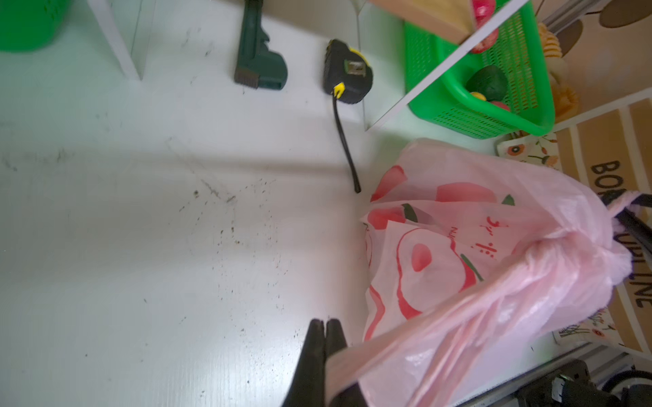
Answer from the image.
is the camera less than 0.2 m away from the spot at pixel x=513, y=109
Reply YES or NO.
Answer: NO
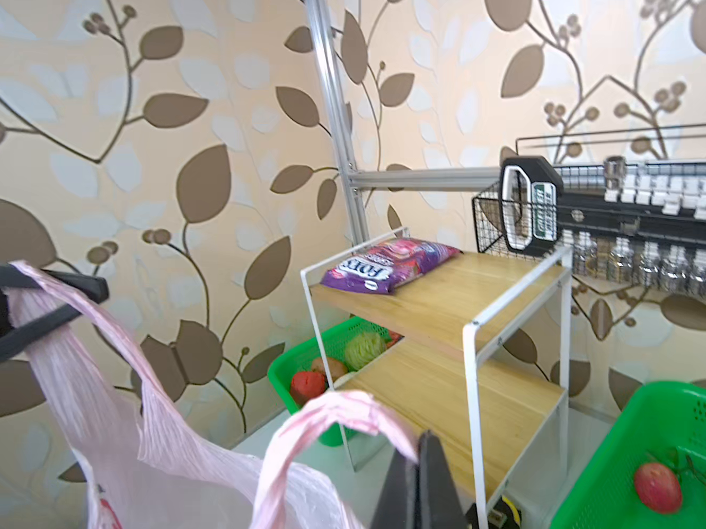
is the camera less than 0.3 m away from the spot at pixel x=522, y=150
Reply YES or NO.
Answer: NO
